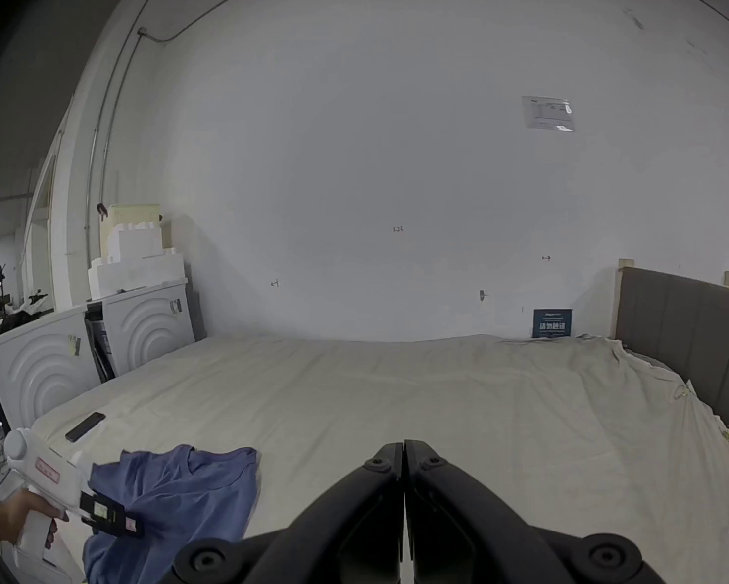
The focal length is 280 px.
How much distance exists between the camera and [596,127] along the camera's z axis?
2.607ft

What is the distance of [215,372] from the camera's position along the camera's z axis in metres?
0.926

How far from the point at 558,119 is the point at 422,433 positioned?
1.292 m

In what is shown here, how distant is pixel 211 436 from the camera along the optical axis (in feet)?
1.771

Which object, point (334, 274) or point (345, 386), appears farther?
point (334, 274)

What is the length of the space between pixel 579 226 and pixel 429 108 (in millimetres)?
804

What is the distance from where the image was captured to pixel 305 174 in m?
1.260

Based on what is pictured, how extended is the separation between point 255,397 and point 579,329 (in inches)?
49.31

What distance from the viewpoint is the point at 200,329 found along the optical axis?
1650 mm

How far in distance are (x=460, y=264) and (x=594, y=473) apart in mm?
909

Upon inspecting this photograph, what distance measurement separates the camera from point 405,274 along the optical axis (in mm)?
1174

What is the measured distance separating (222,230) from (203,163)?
0.488m

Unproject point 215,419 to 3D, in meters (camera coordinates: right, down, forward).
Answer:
(-0.393, 0.308, 0.611)

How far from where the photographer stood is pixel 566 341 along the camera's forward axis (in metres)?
0.881

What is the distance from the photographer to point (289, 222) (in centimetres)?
132.2

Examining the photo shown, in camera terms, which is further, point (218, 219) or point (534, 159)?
point (218, 219)

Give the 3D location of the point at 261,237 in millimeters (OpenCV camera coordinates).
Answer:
(-535, -284, 1388)

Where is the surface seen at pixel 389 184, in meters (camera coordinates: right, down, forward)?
(0.094, -0.457, 1.142)

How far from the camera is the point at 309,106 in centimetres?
120.6

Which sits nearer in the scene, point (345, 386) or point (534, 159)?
point (345, 386)

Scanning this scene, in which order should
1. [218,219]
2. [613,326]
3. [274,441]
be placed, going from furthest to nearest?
[218,219]
[613,326]
[274,441]

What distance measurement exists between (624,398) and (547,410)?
0.706 ft

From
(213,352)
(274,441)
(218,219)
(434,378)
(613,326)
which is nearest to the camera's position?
(274,441)
